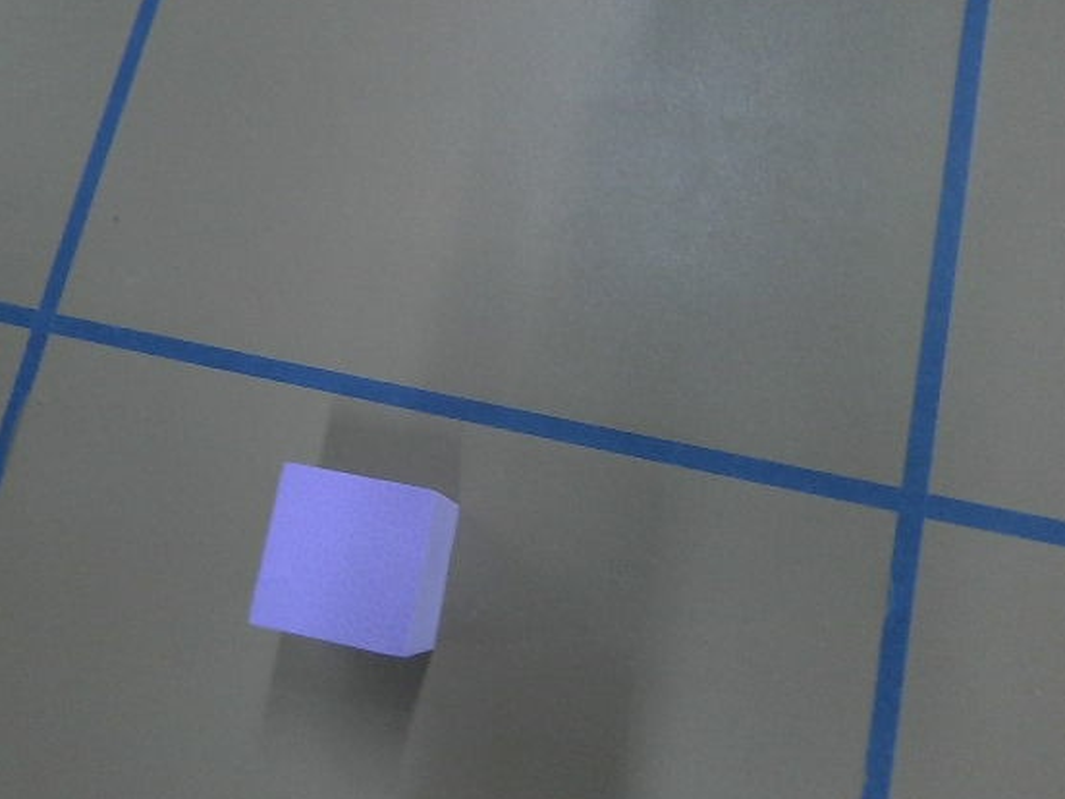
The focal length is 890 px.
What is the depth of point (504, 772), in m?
0.36
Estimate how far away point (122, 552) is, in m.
0.41
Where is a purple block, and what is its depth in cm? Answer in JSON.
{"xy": [359, 547], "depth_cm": 33.0}
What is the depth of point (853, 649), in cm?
35.6
